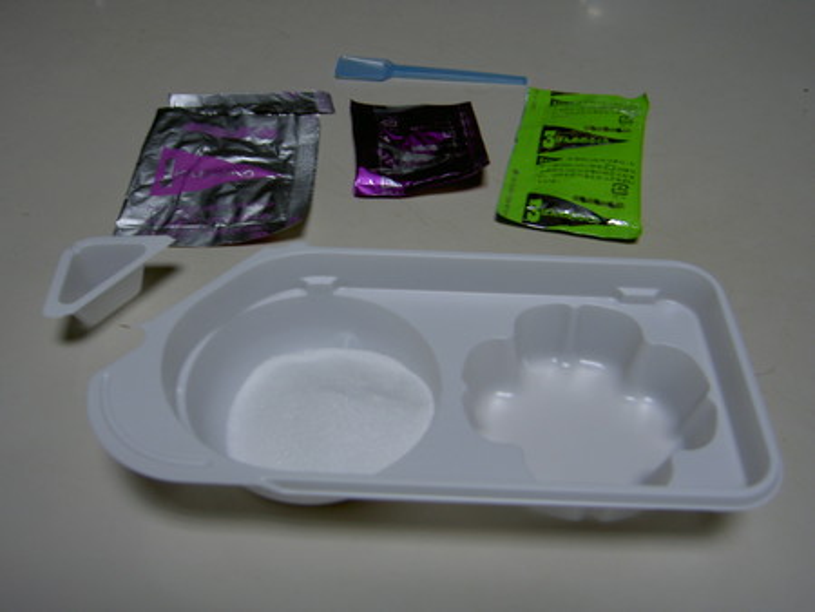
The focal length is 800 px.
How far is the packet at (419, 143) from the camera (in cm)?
27.9
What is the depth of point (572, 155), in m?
0.277
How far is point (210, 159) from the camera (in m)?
0.271
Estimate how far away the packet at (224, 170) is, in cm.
27.5
